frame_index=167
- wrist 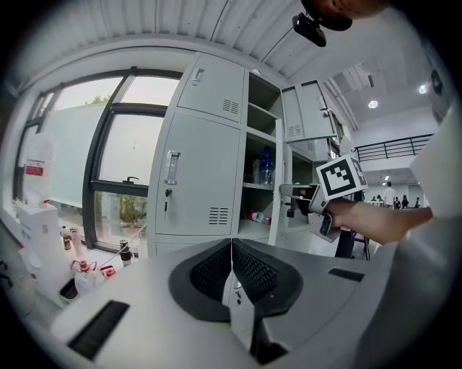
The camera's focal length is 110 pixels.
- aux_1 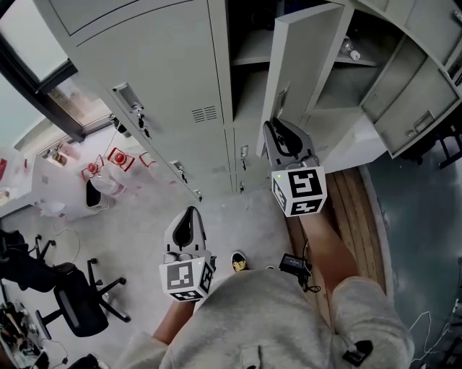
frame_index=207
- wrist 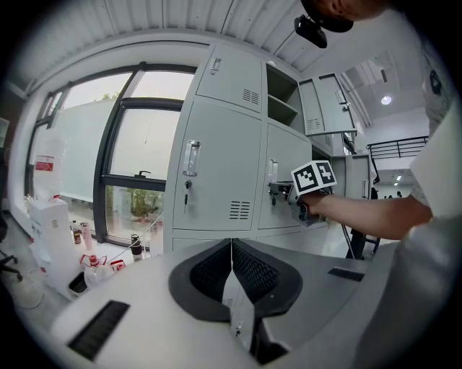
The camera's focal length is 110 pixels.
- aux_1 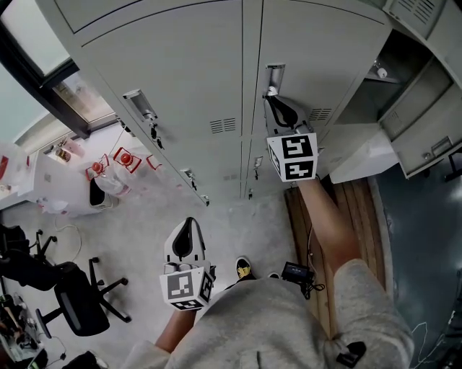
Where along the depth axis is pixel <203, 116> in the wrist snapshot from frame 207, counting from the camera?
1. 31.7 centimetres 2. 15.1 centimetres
1.
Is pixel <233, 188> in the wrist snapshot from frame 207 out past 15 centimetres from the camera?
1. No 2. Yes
2.
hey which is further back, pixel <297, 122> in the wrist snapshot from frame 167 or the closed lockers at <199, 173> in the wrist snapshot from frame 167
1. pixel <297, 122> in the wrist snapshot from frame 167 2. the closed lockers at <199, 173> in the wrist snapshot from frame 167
1.
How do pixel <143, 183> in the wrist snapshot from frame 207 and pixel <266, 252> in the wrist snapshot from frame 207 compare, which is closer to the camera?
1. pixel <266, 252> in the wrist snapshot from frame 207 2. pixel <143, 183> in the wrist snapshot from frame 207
1.
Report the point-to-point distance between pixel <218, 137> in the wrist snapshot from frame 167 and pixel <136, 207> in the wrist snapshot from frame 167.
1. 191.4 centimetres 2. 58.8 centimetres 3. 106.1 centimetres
3.
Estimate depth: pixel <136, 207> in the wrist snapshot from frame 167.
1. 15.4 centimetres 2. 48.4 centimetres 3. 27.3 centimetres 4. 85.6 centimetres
4.
